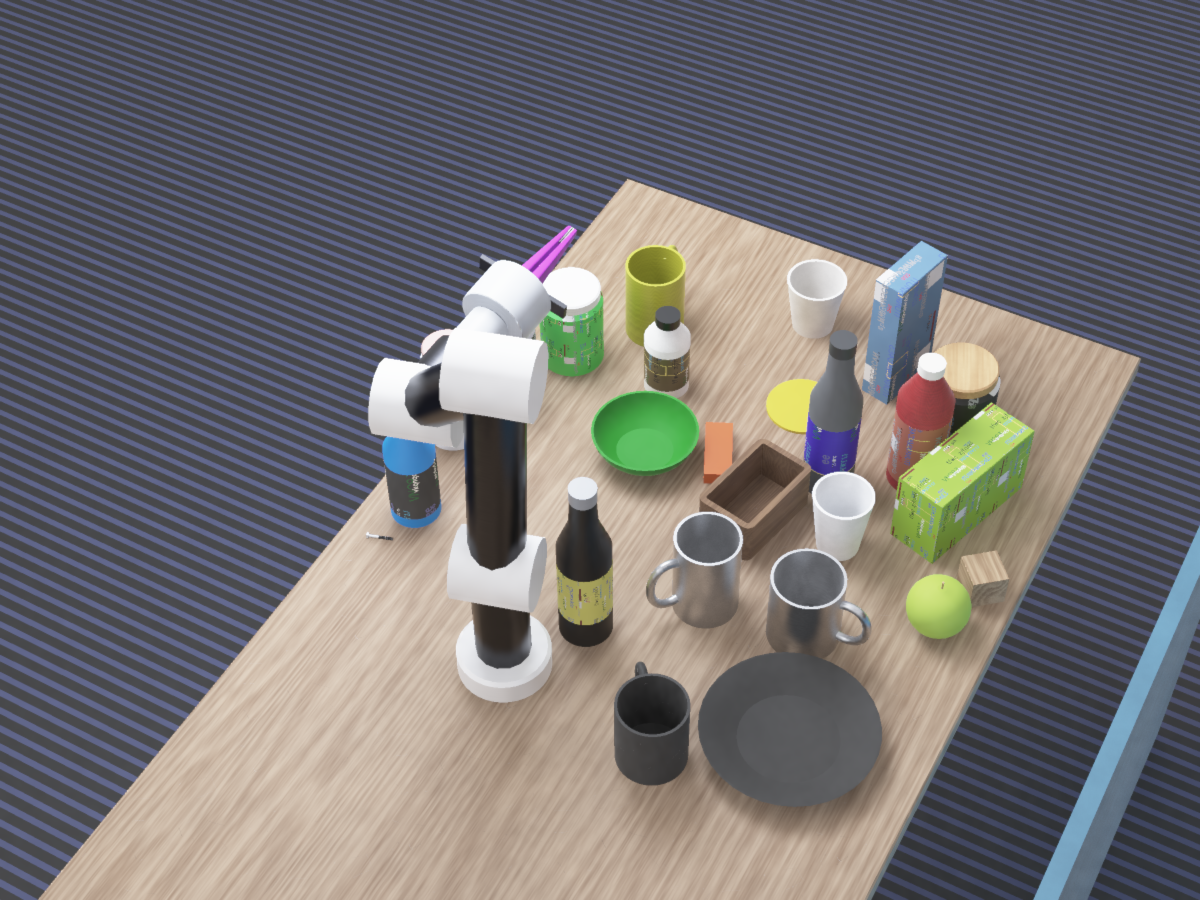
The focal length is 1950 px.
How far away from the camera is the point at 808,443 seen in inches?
87.39

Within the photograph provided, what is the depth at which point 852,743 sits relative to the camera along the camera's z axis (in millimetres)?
2029

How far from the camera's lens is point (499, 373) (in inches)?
70.24

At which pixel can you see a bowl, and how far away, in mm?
[645,432], 2330 mm

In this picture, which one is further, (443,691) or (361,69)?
(361,69)

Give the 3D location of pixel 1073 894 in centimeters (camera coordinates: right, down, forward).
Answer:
(51.7, 48.5, 213.0)

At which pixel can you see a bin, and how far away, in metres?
(759,493), 2.266 metres

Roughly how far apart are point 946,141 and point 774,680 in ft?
6.563

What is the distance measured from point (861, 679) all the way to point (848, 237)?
1.685 metres

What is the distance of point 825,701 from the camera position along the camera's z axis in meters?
2.067

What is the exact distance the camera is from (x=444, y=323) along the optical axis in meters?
3.499

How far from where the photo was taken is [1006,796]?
2.837 m

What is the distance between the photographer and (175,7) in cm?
414.2

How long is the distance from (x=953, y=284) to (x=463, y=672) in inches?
69.44

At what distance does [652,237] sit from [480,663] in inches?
28.92

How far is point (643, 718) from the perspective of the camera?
2.047m

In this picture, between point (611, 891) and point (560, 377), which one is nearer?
point (611, 891)

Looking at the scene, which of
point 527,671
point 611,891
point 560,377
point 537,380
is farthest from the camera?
point 560,377

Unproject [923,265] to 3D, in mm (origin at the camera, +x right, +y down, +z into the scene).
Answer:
(374, -213, 2254)
